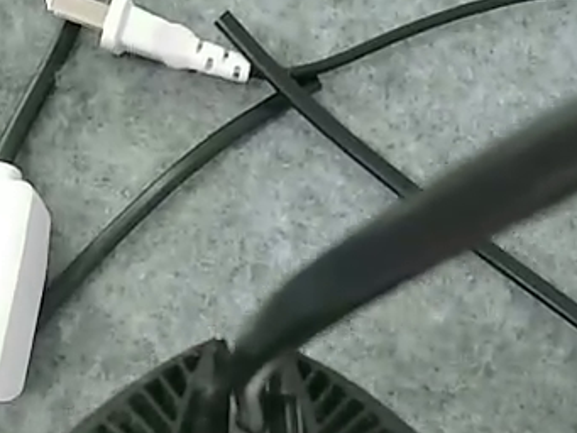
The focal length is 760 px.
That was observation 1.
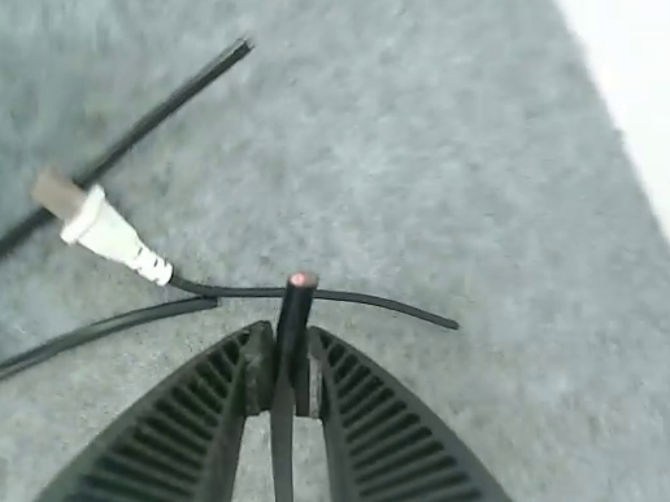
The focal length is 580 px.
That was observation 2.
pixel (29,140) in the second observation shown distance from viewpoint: 200 millimeters.
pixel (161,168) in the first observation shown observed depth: 205 millimeters.
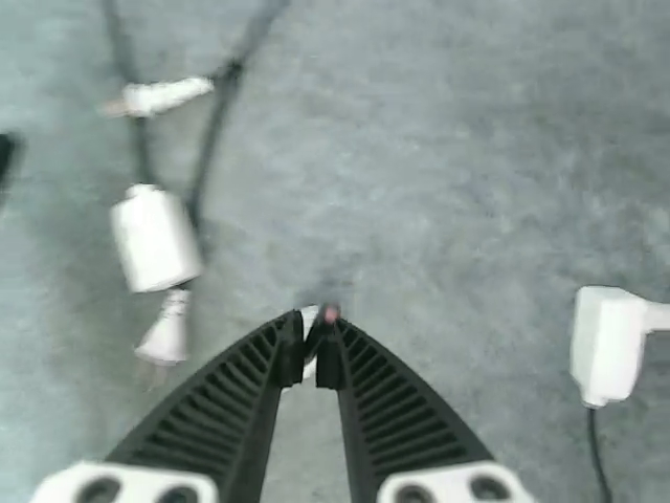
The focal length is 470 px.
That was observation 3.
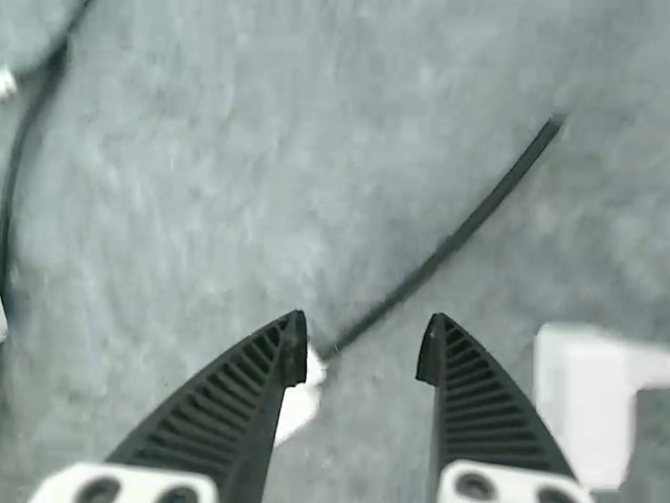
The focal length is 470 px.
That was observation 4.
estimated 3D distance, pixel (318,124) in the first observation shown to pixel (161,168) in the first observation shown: 44 millimeters.
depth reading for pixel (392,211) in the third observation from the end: 253 millimeters.
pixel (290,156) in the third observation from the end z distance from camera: 236 millimeters.
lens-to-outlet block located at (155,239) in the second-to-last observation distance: 248 millimeters.
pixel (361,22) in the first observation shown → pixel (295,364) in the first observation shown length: 129 millimeters.
